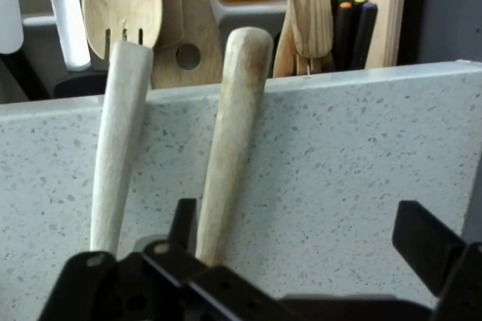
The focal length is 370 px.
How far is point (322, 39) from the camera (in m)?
0.294
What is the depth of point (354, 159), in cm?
23.5
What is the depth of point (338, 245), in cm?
26.1
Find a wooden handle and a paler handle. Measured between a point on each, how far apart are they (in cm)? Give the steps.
Wooden handle: pixel (229, 148), depth ≈ 20.5 cm
Paler handle: pixel (111, 158), depth ≈ 19.0 cm
Difference across the image ≈ 6.1 cm
Depth difference = 20.5 − 19.0 = 1.5 cm
Distance = √(difference across the image² + depth difference²) = √(6.1² + 1.5²) = 6.3 cm
